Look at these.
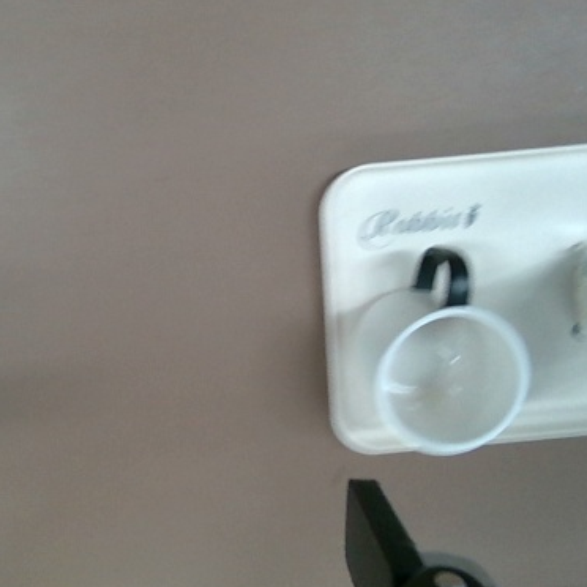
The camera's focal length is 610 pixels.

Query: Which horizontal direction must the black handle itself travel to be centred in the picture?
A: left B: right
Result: A
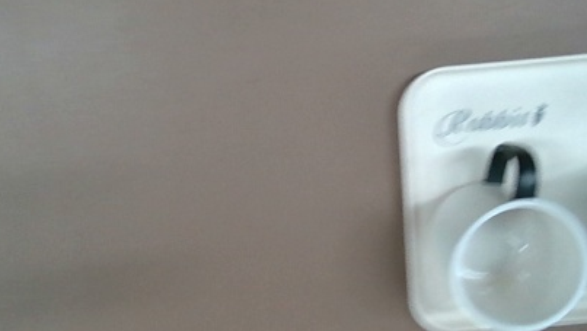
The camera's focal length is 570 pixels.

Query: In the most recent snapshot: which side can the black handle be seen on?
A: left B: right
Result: B
